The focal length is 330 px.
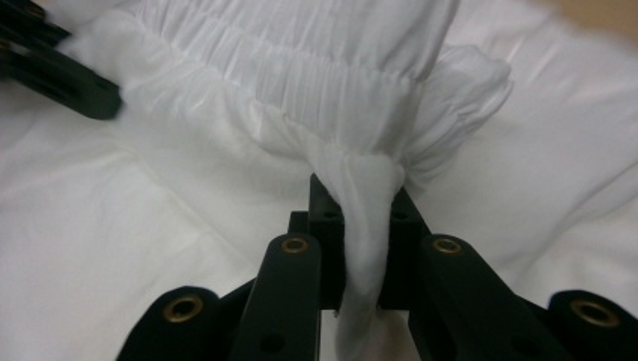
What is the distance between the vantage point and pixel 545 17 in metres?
0.24

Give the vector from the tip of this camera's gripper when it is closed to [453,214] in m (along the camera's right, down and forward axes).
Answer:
(0.060, 0.011, 0.054)

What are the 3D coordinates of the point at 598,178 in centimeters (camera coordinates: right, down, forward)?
(14.9, -0.1, 17.2)

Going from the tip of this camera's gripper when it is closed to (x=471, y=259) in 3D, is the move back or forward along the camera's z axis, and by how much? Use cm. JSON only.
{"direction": "back", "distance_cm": 4.6}

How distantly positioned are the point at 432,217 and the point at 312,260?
117 mm

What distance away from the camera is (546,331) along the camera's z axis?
0.158ft

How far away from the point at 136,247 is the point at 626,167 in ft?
0.86

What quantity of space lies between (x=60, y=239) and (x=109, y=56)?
0.323 feet

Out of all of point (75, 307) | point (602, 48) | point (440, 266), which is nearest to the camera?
point (440, 266)

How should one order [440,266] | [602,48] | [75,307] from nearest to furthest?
[440,266] → [75,307] → [602,48]

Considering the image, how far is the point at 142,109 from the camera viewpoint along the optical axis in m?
0.16

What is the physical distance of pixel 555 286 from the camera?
0.486 feet

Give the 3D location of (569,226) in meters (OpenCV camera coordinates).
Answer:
(0.125, 0.023, 0.161)

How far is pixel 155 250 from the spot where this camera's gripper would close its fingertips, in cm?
11.0

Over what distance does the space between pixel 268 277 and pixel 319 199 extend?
30mm

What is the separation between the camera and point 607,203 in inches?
6.51

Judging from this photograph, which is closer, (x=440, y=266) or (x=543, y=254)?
(x=440, y=266)

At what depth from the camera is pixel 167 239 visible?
16.8cm

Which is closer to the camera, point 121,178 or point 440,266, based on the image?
point 440,266

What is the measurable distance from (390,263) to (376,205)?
14mm

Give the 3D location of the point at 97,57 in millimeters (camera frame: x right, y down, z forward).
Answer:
(-116, -64, 170)

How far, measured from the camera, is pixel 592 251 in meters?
0.15

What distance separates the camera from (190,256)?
0.538 ft

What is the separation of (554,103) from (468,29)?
0.266 ft

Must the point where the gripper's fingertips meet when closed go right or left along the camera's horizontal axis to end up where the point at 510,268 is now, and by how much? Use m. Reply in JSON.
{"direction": "right", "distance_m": 0.081}

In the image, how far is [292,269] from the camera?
2.49 inches
